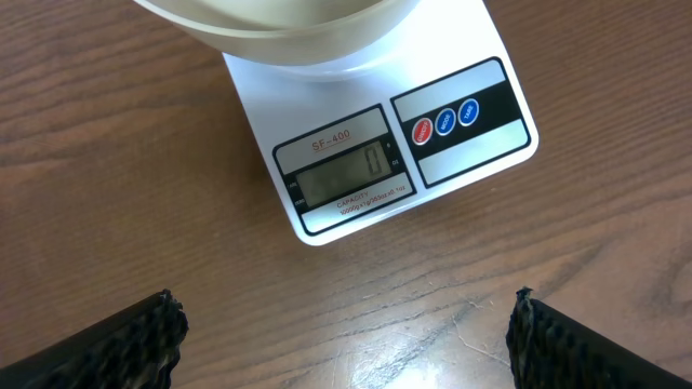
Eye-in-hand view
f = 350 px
The scale seen at 390,123 lies ahead of the gripper tips, along the gripper axis, by 12.6 cm.
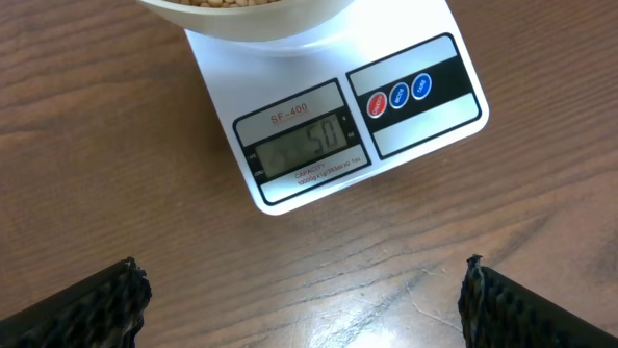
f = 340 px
The scale seen at 349,97 lies ahead of the gripper tips, along the gripper axis, by 12.5 cm.
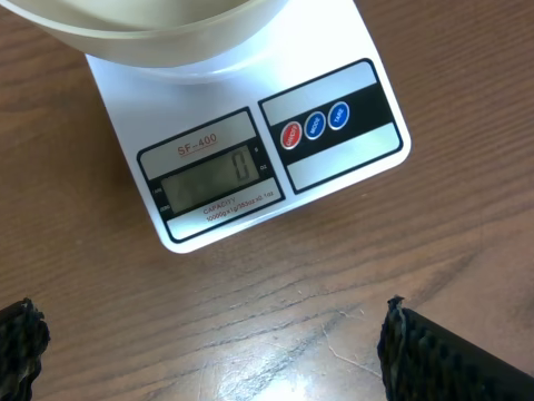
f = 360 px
The scale seen at 258,127 lies ahead of the gripper tips, along the gripper axis, by 12.5 cm.
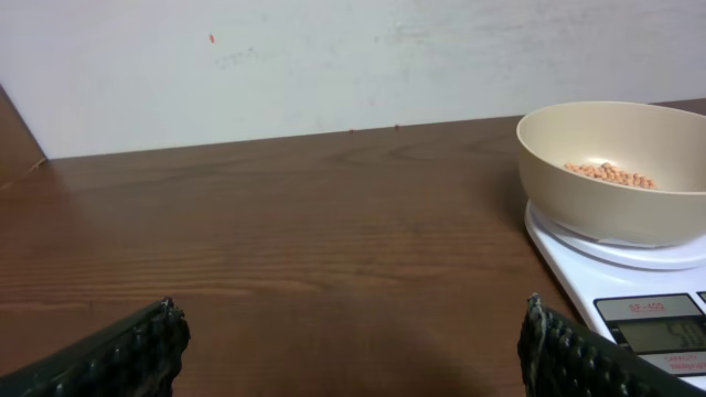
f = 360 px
The scale seen at 635,287 lies ahead of the gripper tips, along the gripper axis, by 13.3 cm.
